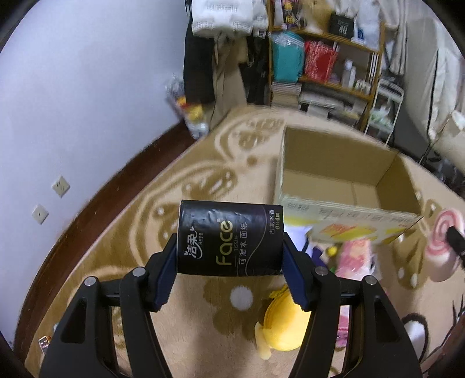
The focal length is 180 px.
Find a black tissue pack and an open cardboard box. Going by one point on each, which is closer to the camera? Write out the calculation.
Black tissue pack: pixel (231, 240), depth ≈ 9.8 cm
Open cardboard box: pixel (343, 174), depth ≈ 31.1 cm
Compare the depths: 9.8 < 31.1
Closer: black tissue pack
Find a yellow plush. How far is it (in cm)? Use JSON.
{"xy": [283, 323], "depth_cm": 14.9}
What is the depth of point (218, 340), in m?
0.173
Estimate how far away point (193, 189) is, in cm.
35.0
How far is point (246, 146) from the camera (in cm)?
44.0
